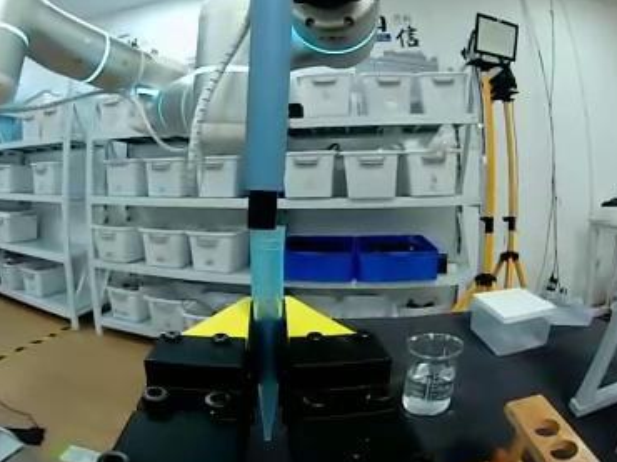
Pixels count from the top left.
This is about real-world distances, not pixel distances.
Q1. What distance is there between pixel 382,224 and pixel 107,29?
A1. 2.85 metres

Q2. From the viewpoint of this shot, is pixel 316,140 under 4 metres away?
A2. Yes

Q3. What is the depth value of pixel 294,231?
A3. 2.37 metres

